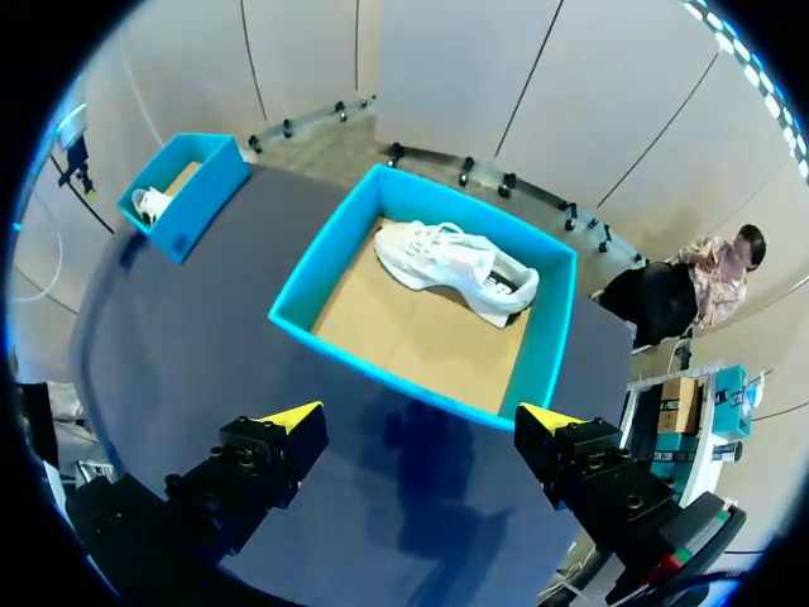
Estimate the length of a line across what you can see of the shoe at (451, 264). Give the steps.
Real size ≈ 27.8 cm
Opposite edges: (378, 232), (533, 300)
Size in the image = √((533 − 378)² + (300 − 232)²) = 169 px
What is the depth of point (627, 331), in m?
0.521
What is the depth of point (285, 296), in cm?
30.7
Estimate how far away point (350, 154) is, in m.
1.625
